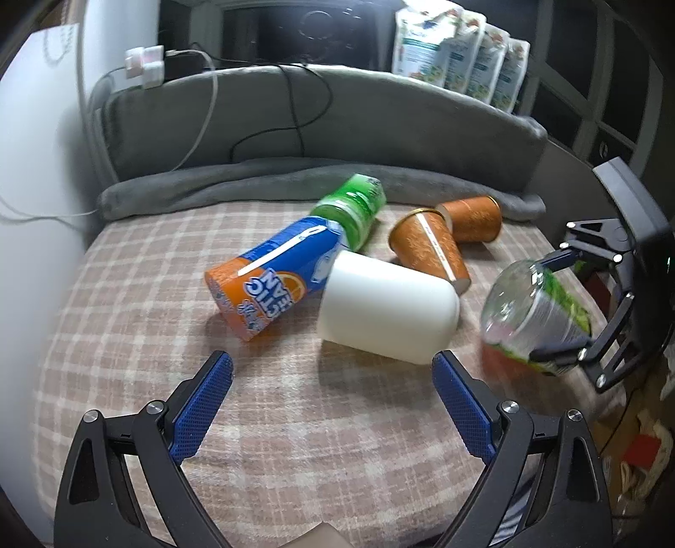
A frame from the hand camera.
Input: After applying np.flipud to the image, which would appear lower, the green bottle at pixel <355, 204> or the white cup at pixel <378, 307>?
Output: The green bottle
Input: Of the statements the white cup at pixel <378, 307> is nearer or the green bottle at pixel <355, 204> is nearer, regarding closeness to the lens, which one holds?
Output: The white cup is nearer
